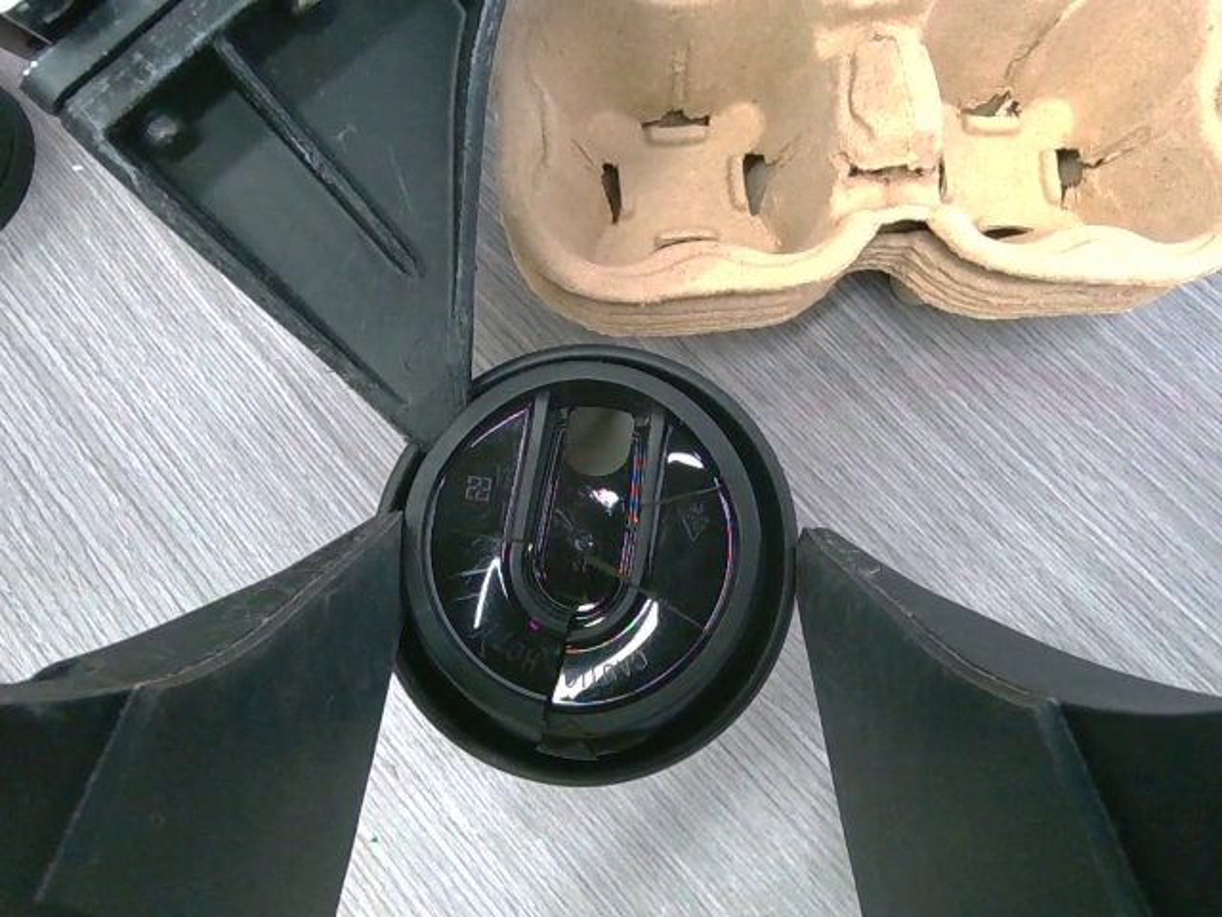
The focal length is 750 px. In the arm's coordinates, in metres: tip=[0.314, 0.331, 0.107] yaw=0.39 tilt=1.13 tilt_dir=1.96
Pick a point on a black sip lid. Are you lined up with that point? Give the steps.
Black sip lid: at (600, 514)
Going straight down, the gripper lands at: (599, 547)
Offset right in the image ≈ 0.000 m
Offset up in the image ≈ 0.005 m
Image right, in the arm's axes = (cos(yaw), sin(yaw)) = (cos(0.39), sin(0.39)) = (0.925, 0.380)
Image up, in the arm's axes = (-sin(yaw), cos(yaw)) = (-0.380, 0.925)
Move = offset right * image right + offset up * image up = 0.000 * (0.925, 0.380) + 0.005 * (-0.380, 0.925) = (-0.002, 0.005) m
New position = tip + move = (0.314, 0.331) + (-0.002, 0.005) = (0.312, 0.336) m
Distance to move = sqrt((-0.002)^2 + 0.005^2) = 0.005 m
Lined up (within 0.02 m)? 0.005 < 0.02, so yes
